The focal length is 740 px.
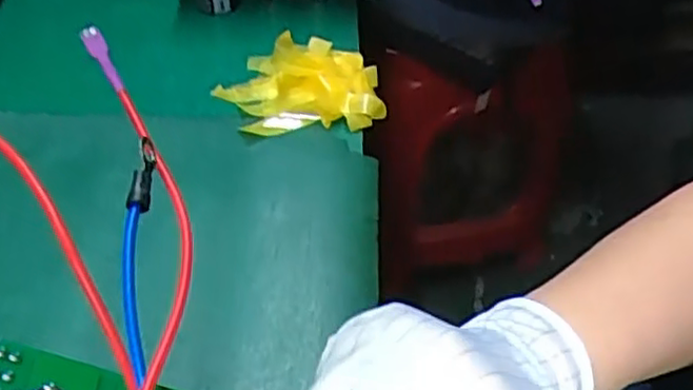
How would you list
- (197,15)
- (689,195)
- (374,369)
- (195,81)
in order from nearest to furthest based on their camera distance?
(374,369), (689,195), (195,81), (197,15)

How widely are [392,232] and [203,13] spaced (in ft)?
2.046

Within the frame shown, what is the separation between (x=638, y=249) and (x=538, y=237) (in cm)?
88.8

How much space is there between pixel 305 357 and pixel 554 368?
0.116 metres

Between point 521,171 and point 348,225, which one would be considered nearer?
point 348,225

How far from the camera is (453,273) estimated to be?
1.163 meters

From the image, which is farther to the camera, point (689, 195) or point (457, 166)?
point (457, 166)

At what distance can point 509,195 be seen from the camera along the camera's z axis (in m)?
1.466

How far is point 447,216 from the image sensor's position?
4.888 feet

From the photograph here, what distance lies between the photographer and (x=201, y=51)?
0.510m

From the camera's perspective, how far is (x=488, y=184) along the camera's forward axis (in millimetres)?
1426

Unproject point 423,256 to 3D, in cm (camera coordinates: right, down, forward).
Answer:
(11.9, 9.5, 114.0)

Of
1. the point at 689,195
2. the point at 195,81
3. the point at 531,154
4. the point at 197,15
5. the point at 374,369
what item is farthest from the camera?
the point at 531,154

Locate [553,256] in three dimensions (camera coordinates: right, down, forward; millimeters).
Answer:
(348, 103, 1241)

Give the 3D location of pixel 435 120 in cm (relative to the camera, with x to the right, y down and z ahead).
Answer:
(12.4, -10.4, 103.1)

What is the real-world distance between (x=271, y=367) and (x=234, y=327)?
2.8 centimetres

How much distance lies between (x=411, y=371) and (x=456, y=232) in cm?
92.7

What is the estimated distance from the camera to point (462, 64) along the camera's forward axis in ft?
3.135

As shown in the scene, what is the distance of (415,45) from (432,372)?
72.3 cm

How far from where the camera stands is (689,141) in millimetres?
1378

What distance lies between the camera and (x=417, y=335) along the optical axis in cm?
26.0

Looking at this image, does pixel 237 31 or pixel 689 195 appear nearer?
pixel 689 195

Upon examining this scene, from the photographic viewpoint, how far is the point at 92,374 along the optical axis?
0.267m
